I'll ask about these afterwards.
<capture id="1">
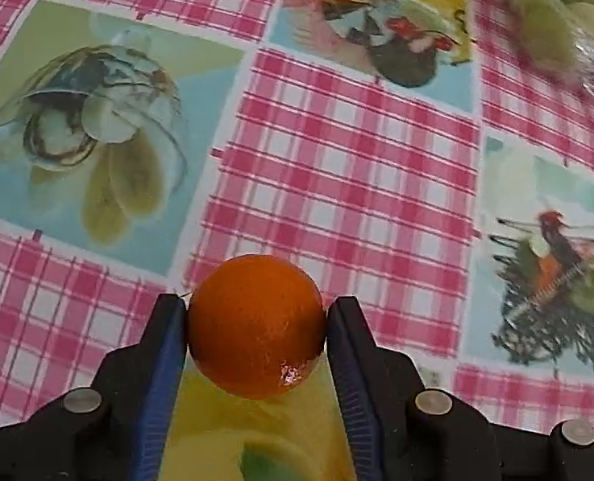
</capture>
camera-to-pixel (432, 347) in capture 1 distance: 21.4 cm.
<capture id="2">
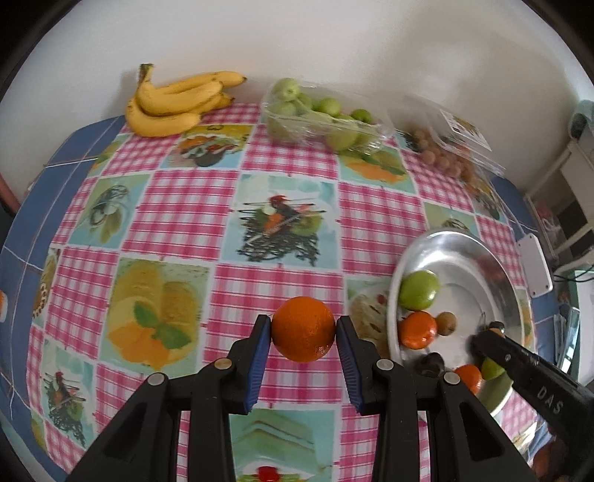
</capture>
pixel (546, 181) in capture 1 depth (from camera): 25.6 cm.
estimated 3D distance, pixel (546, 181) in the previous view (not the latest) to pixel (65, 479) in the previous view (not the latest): 27.0 cm.
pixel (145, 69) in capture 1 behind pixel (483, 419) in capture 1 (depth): 13.6 cm.
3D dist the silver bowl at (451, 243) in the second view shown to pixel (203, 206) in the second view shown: 30.4 cm.
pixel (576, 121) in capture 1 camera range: 27.7 cm.
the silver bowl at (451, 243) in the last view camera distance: 24.2 cm.
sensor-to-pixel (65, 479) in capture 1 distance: 6.2 cm.
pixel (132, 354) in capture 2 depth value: 16.3 cm.
